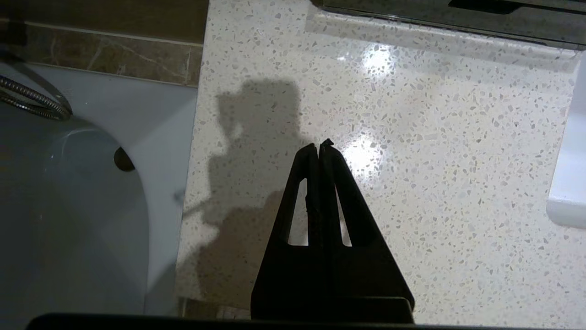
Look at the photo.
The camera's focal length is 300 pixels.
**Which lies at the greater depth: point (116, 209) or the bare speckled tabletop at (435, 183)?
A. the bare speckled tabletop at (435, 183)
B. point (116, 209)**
B

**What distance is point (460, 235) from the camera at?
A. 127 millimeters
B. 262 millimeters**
B

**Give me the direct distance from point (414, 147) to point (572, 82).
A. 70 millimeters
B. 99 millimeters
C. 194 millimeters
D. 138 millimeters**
D

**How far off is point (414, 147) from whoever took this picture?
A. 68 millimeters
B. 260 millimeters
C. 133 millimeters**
B

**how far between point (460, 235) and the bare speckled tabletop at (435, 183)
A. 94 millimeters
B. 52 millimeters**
B

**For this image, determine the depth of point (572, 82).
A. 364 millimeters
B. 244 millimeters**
B

